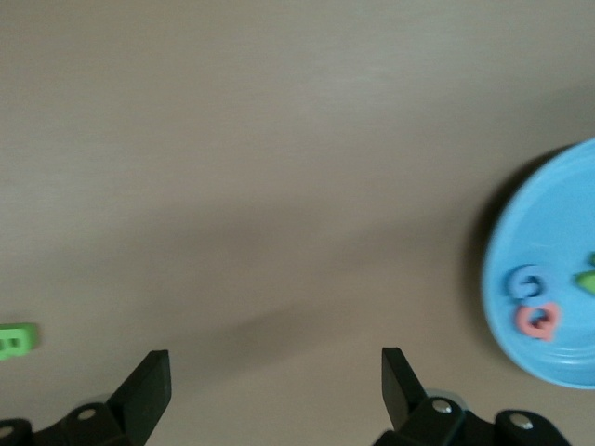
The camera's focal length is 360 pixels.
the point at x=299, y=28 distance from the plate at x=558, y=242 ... 24.9 centimeters
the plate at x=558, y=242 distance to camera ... 27.5 centimeters
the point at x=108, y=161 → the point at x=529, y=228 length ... 31.2 centimeters
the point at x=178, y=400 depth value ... 29.0 centimeters
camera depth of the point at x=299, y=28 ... 24.0 centimeters
